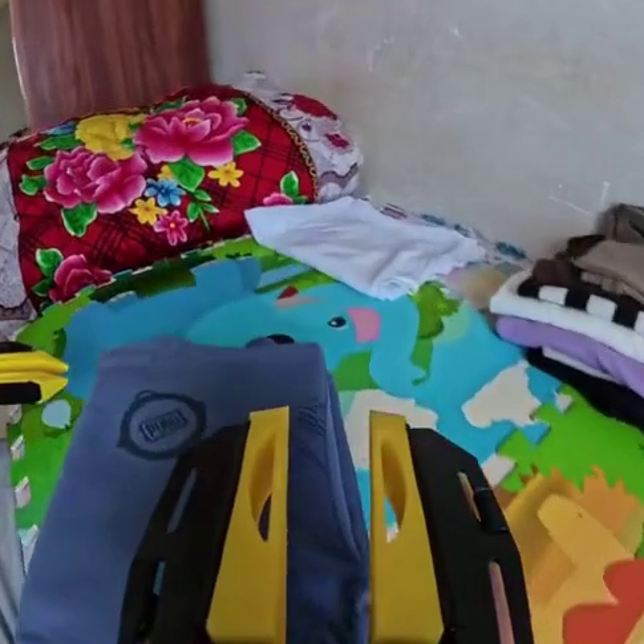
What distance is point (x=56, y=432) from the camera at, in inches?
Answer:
about 14.4 in
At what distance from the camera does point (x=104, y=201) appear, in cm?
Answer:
about 64.9 cm
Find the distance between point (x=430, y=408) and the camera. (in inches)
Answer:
about 15.3 in
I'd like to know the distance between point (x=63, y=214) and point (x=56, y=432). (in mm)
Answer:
about 440 mm
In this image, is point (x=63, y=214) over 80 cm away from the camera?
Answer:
no
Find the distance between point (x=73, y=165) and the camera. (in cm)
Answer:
about 68.5 cm
